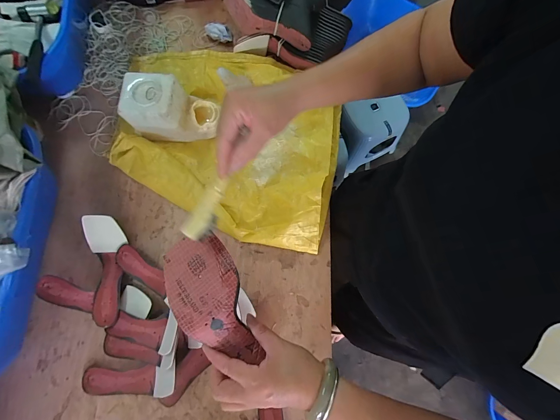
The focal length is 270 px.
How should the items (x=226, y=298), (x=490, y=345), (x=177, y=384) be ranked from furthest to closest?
1. (x=177, y=384)
2. (x=226, y=298)
3. (x=490, y=345)

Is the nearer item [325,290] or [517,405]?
[517,405]

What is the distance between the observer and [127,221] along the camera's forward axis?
26.26 inches

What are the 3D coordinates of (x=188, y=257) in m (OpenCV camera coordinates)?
(-0.115, 0.060, 0.341)

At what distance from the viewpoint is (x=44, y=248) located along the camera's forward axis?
2.121 ft

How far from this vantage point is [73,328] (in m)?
0.616

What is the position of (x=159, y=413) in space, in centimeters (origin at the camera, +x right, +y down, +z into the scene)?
(-25.4, 43.0, 57.5)

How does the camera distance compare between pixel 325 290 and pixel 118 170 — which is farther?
pixel 118 170

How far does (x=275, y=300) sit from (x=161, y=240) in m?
0.305

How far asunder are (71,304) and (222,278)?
47.9 cm

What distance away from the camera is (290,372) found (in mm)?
309

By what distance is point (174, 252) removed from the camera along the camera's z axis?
0.348 metres

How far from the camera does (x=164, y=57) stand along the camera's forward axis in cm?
71.6

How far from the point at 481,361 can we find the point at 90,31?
105.8 centimetres

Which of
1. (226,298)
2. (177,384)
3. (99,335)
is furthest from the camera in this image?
(99,335)

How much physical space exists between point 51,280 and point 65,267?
2.30 inches

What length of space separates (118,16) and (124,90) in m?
0.353

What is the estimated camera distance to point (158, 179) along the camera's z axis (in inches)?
25.54

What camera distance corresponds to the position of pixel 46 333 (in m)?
0.613

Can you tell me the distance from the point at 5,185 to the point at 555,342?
0.721 meters

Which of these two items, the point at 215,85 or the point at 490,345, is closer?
the point at 490,345

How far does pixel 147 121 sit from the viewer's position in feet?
2.016

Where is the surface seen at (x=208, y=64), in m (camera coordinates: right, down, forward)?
(-0.180, -0.368, 0.688)
